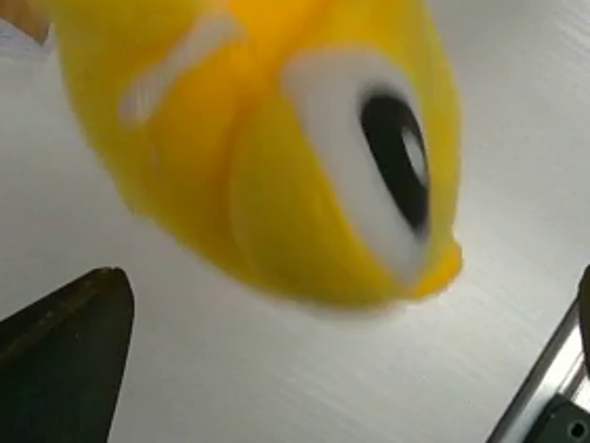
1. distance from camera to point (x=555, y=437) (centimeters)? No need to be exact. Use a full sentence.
From where the picture was taken, point (x=555, y=437) is about 39 cm away.
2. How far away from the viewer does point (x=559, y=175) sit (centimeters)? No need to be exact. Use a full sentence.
From the viewpoint of this photo, point (x=559, y=175) is 38 cm away.
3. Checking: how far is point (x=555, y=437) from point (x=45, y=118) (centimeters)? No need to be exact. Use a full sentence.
The distance of point (x=555, y=437) from point (x=45, y=118) is about 28 cm.
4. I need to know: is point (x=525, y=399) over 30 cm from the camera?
Yes
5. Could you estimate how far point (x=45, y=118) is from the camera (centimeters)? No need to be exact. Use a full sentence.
Relative to the camera, point (x=45, y=118) sits at a depth of 38 cm.
